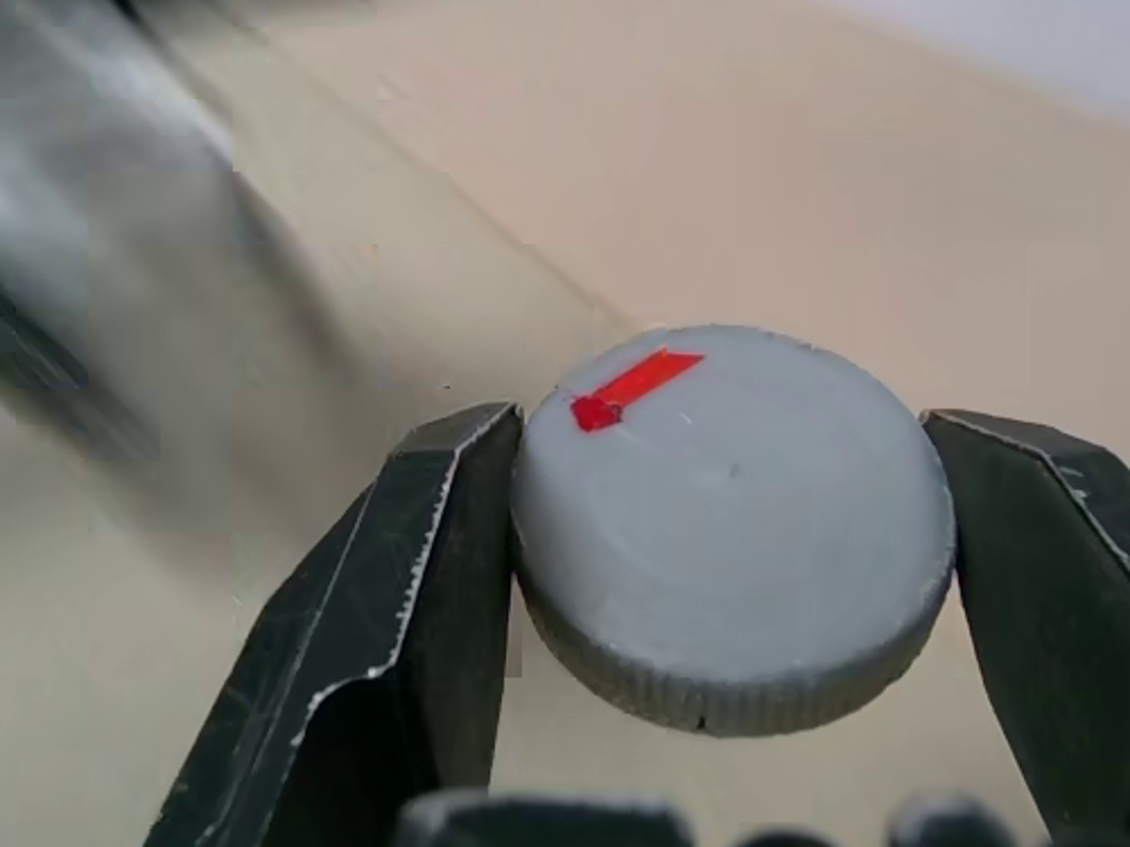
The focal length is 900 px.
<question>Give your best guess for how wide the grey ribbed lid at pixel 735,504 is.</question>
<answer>4.3 centimetres</answer>
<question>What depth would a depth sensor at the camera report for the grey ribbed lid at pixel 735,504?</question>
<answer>8.7 centimetres</answer>
